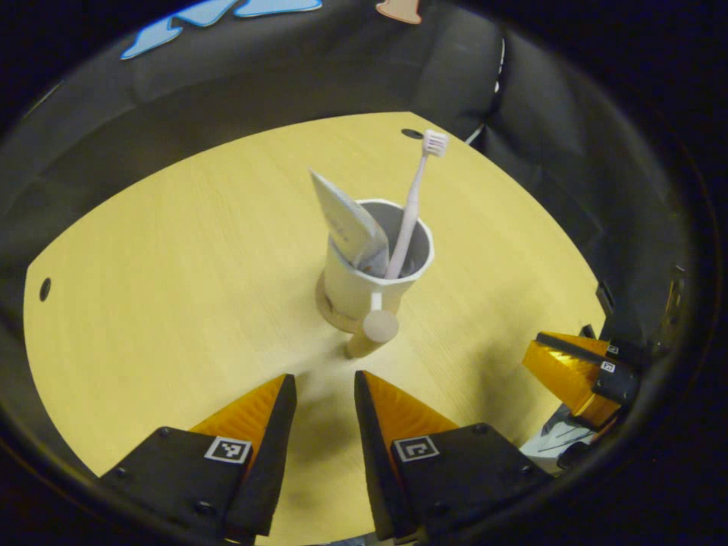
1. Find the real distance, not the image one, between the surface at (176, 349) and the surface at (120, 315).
13 cm.
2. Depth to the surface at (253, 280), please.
28 cm.
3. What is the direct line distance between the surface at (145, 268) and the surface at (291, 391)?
33 cm.
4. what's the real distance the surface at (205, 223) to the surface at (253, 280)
15 cm.
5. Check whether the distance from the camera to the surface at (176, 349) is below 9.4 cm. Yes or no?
No.
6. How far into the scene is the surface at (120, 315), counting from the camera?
21 cm.
